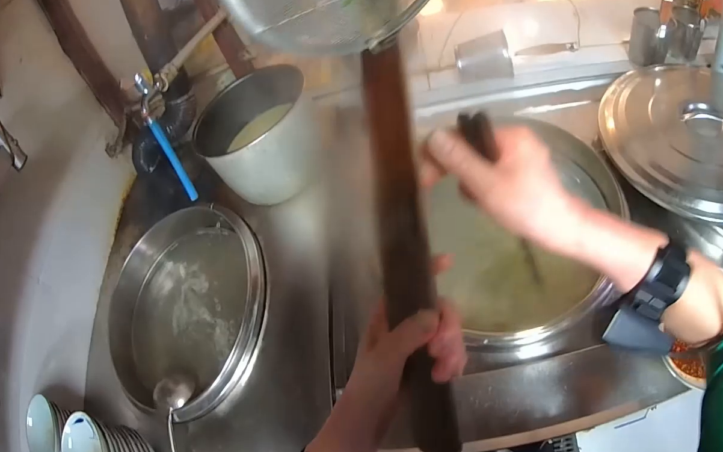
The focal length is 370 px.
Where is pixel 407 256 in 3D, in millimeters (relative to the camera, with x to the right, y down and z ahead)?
(32, 22, 259)

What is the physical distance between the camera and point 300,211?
777 mm

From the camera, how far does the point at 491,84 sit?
847 millimetres

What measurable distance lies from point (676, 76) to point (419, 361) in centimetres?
105.1

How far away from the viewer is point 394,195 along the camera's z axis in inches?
10.44

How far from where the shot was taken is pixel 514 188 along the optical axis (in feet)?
0.729

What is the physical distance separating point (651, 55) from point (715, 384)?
3.150 feet

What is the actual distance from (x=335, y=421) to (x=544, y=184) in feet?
0.850

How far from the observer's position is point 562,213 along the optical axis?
0.218 meters

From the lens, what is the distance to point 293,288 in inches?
32.89

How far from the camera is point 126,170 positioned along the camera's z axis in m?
1.095

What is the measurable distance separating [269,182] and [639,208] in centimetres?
76.6

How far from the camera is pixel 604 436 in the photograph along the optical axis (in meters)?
1.016

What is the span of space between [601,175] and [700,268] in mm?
549

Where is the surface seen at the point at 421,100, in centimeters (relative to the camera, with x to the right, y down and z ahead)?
(14.9, -32.7, 91.6)

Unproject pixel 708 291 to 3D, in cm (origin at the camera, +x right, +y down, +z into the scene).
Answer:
(24.5, 5.8, 17.8)

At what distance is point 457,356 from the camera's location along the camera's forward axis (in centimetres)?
24.0
